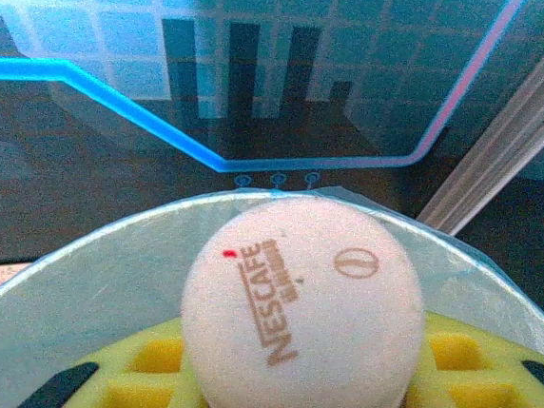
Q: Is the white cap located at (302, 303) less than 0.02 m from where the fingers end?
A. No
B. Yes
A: A. No
